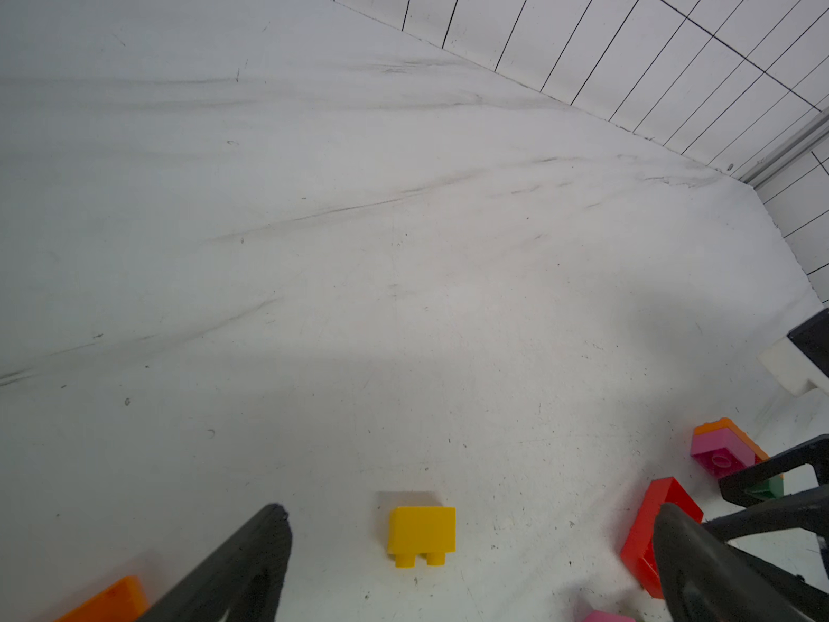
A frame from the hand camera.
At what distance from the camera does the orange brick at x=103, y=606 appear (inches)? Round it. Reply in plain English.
From the viewpoint of this photo, the orange brick at x=103, y=606 is 5 in away.

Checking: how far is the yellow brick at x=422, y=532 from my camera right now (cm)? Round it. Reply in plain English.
Along the camera's viewing axis, the yellow brick at x=422, y=532 is 18 cm out.

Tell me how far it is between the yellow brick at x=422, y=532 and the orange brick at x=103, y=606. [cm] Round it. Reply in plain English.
The yellow brick at x=422, y=532 and the orange brick at x=103, y=606 sit about 12 cm from each other.

